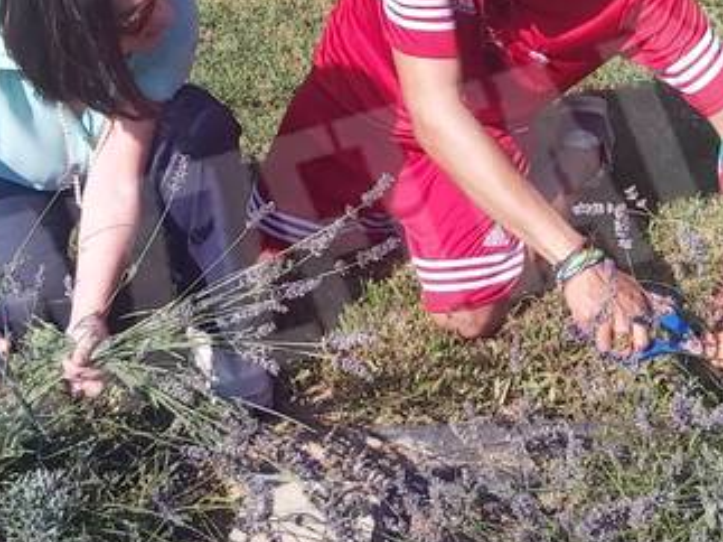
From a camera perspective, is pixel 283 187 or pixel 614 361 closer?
pixel 614 361

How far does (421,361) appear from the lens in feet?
10.2

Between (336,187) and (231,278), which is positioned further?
(336,187)

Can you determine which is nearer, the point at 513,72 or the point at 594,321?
the point at 594,321

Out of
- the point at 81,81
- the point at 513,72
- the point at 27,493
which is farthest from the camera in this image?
the point at 513,72

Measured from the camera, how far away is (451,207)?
10.6ft

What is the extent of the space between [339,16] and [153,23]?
2.51 ft

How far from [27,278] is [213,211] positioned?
1.18 feet

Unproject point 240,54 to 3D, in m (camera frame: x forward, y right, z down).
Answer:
(4.36, -0.34, -0.61)

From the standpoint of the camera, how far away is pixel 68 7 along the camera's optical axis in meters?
2.52

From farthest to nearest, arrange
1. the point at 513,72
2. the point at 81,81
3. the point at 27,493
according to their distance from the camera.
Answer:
the point at 513,72 > the point at 81,81 > the point at 27,493

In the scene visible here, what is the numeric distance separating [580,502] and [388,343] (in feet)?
3.11

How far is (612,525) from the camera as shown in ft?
7.18

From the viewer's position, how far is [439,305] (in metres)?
3.18

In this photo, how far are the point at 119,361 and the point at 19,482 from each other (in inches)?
9.9

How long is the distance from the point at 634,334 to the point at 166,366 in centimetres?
78

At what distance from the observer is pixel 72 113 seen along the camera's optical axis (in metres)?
2.73

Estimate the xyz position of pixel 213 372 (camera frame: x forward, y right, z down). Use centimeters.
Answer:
(272, -25, 18)

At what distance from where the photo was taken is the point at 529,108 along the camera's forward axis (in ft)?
10.4

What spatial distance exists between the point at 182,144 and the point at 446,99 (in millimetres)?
553

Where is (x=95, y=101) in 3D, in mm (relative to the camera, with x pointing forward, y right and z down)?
(2612, -444, -284)

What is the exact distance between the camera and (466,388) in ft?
9.91

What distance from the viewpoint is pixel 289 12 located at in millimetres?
4637
